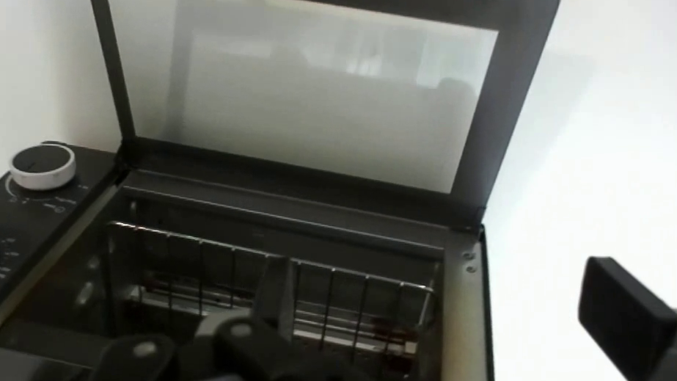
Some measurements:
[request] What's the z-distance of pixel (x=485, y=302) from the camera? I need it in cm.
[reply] 34.6 cm.
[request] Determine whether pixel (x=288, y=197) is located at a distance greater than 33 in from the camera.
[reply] No.
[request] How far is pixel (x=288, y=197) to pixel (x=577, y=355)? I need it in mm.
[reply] 299 mm.
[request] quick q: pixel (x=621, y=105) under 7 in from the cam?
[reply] No.
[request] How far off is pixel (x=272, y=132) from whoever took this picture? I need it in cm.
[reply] 41.8 cm.
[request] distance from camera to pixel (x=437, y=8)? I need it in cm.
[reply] 30.5 cm.
